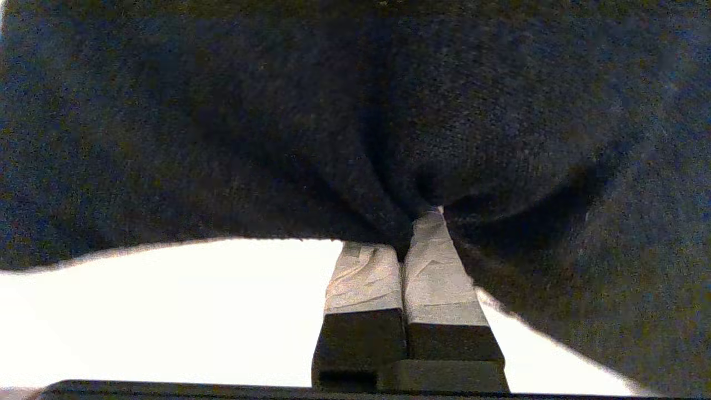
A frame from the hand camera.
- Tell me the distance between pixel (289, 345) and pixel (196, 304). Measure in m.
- roughly 0.061 m
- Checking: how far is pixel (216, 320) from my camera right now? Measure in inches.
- Pixel (216, 320) sits about 8.5 in away.
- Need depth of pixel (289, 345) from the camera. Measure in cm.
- 22.4 cm from the camera.
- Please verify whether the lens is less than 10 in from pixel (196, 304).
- Yes.
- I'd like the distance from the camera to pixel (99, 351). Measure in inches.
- Approximately 7.8 in.
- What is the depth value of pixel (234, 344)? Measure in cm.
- Estimated at 21.6 cm.
